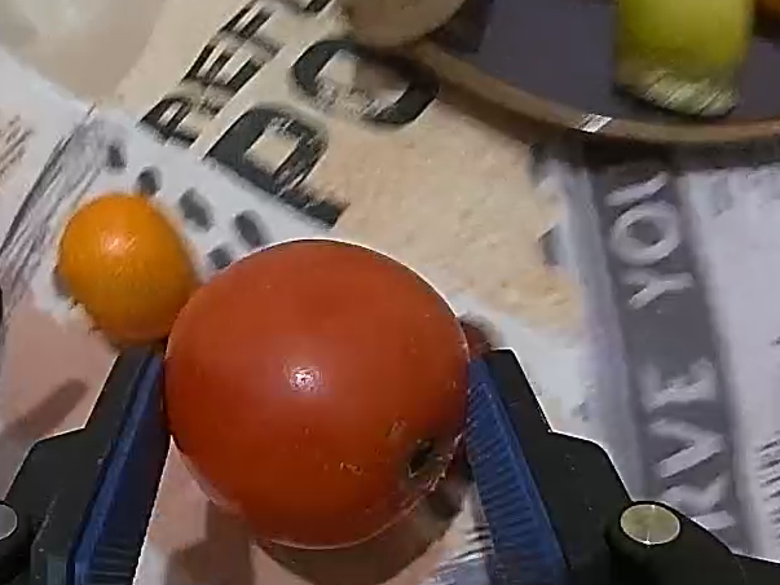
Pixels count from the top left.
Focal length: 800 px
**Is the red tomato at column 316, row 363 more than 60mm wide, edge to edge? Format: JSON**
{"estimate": false}

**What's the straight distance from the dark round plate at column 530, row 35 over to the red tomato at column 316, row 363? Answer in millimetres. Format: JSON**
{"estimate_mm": 140}

